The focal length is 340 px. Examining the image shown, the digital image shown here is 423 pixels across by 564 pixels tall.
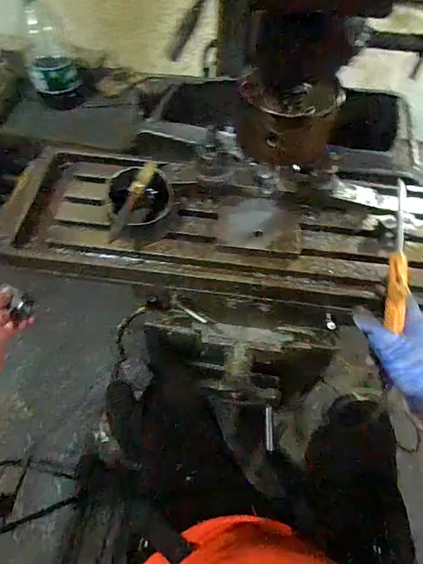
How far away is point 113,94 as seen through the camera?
1463 millimetres

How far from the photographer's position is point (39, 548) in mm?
1059

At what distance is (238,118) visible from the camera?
20.66 inches

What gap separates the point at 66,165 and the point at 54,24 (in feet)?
3.104

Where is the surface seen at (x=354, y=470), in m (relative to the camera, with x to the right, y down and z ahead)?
(0.232, 0.305, 0.559)

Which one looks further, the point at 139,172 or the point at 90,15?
the point at 90,15

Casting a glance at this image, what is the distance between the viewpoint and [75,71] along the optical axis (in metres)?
1.328

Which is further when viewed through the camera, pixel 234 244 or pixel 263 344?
pixel 263 344

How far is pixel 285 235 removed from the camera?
53.7 cm

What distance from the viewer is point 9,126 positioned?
1529 millimetres

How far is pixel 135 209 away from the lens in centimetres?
51.7

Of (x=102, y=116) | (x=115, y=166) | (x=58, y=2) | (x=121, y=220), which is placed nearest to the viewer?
(x=121, y=220)

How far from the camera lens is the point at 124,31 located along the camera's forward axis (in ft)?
4.385

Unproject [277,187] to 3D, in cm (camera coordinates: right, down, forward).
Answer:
(10.7, -15.2, 55.4)

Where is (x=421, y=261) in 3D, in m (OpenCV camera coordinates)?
(0.334, -0.033, 0.548)

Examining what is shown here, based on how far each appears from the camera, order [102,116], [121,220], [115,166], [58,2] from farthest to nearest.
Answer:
[102,116]
[58,2]
[115,166]
[121,220]

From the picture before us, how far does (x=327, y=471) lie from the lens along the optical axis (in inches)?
22.94

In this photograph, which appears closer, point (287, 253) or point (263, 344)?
point (287, 253)

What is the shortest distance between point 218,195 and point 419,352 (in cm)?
36.1

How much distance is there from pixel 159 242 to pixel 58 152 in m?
0.269

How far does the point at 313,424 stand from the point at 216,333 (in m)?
0.235

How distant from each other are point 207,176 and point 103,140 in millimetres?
1217

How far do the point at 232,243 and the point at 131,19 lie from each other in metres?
1.273
